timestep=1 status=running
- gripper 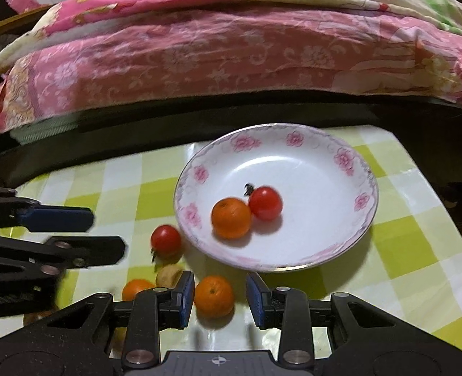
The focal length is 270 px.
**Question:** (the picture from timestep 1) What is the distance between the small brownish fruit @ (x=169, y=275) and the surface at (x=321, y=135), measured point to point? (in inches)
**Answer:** 8.3

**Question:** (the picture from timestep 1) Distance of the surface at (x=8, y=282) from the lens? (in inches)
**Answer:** 2.9

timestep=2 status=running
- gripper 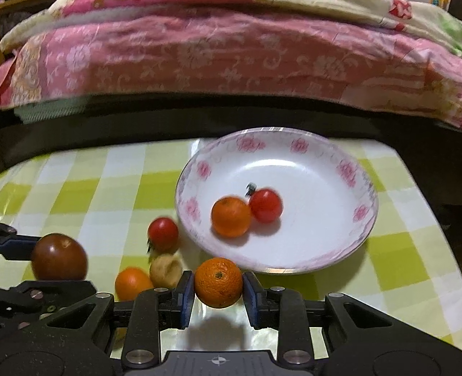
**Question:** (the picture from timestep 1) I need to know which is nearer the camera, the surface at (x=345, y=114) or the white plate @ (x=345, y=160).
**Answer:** white plate @ (x=345, y=160)

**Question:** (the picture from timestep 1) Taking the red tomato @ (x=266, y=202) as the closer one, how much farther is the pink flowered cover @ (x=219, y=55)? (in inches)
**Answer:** 2.7

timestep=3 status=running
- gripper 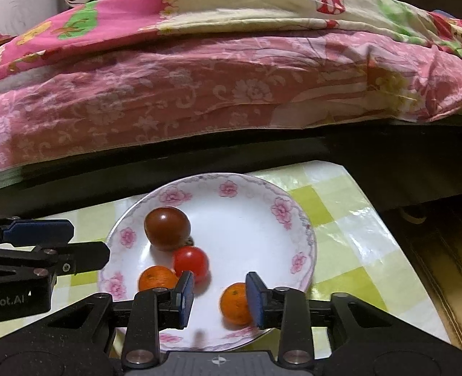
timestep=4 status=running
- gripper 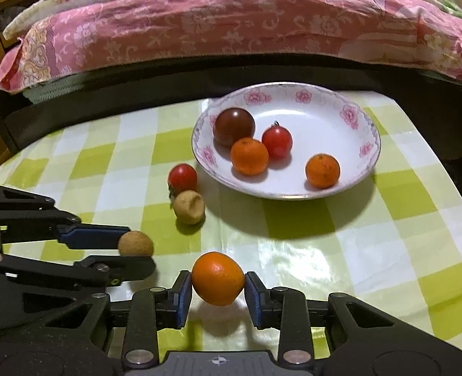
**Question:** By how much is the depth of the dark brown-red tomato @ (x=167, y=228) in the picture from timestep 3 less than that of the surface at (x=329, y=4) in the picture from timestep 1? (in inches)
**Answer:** 2.1

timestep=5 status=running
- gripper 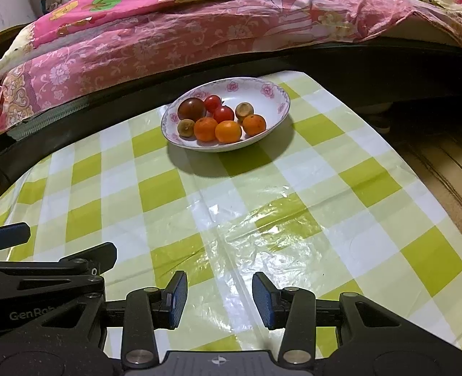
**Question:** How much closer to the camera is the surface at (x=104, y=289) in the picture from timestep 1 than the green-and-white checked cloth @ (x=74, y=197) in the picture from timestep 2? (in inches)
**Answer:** 2.9

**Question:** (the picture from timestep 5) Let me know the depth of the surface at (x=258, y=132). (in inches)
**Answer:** 13.4

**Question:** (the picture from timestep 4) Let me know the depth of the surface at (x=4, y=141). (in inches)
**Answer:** 14.8

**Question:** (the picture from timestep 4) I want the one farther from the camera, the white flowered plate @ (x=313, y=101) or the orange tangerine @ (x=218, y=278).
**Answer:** white flowered plate

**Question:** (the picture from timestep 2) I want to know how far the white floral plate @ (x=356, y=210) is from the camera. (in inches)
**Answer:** 9.0

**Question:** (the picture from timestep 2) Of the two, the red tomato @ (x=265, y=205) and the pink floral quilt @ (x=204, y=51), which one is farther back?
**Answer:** pink floral quilt

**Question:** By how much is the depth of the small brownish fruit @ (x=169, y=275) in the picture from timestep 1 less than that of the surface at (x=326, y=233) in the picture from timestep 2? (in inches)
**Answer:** 1.2

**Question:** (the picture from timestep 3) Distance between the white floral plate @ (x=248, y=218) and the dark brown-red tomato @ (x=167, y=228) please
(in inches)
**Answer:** 3.2

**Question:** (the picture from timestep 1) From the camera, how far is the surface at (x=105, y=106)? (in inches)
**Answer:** 12.9

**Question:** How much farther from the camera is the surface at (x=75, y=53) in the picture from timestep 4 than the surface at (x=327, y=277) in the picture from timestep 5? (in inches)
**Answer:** 4.0

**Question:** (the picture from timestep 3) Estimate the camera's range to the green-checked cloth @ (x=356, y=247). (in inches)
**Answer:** 8.9

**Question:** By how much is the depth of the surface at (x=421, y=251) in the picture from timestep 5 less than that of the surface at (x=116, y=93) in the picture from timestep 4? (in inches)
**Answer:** 5.7

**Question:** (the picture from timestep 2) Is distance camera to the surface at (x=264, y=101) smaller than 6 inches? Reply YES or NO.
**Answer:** NO.

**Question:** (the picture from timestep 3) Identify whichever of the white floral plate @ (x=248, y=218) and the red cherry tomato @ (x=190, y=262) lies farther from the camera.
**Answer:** white floral plate

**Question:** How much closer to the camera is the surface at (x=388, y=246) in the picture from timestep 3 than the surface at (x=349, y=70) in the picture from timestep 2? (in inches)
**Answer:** 2.9

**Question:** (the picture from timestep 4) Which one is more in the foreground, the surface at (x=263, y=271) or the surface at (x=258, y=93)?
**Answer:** surface at (x=263, y=271)

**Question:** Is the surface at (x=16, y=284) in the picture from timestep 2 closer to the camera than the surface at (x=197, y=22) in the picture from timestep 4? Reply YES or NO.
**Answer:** YES.

